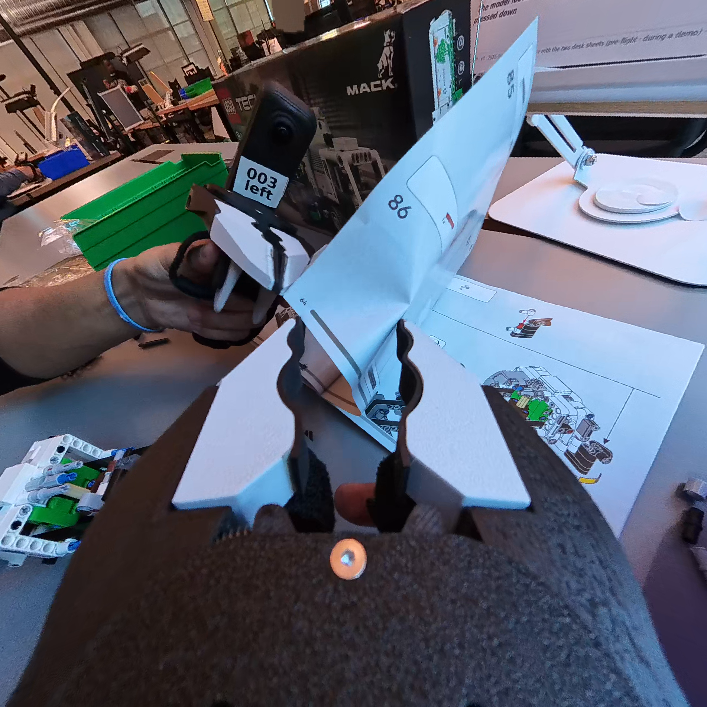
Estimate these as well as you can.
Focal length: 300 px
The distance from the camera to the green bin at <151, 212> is 506 mm.
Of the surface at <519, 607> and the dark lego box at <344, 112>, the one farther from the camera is the dark lego box at <344, 112>.
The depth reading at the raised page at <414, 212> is 130 mm.
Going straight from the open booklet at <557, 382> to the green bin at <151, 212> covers 623 mm.
